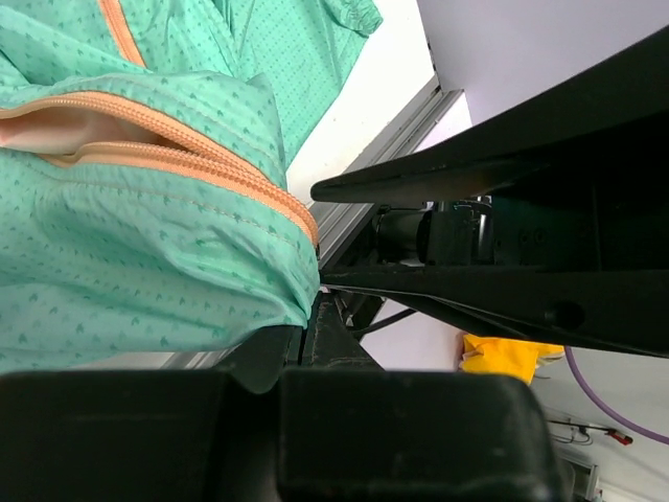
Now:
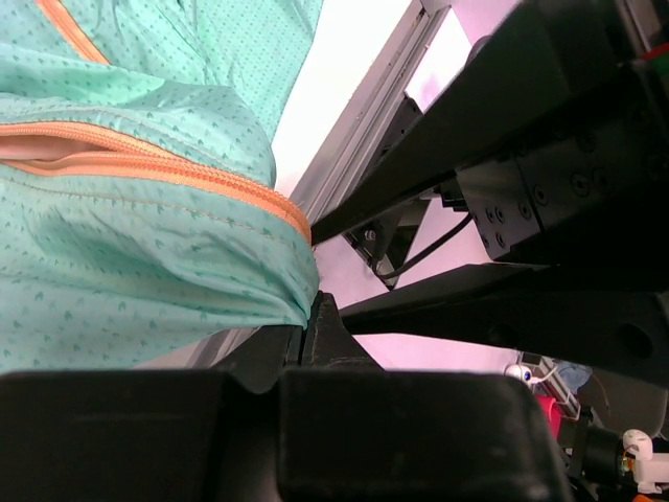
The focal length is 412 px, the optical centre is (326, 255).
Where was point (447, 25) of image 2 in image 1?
[457, 107]
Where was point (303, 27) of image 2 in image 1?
[334, 78]
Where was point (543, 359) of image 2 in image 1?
hidden
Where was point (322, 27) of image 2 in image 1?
[349, 84]
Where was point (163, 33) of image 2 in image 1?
[208, 54]
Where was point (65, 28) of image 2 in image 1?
[114, 24]
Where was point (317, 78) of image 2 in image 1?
[335, 128]
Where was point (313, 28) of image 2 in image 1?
[342, 81]
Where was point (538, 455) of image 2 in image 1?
on the gripper
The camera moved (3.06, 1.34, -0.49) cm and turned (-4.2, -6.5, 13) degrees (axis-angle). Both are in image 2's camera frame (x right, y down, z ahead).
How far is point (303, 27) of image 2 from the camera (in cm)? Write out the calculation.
Match in image 1: (334, 78)
Lens distortion: small
With the camera's turn undone = (334, 78) rotated by (4.2, 6.5, -13) degrees = (336, 38)
Disparity in x = 336 - 303 = 33 px
Pixels from centre = 336 - 326 = 10 px
Depth = (focal length * move right - pixels from centre * move ahead) / disparity = (412 * 3.06 - 10 * (-0.49)) / 33 = (1260.72 - (-4.9)) / 33 = 1265.62 / 33 = 38.4 cm
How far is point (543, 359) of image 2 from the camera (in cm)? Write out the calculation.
Match in image 1: hidden, so can't triangulate
Depth ≈ 71.4 cm
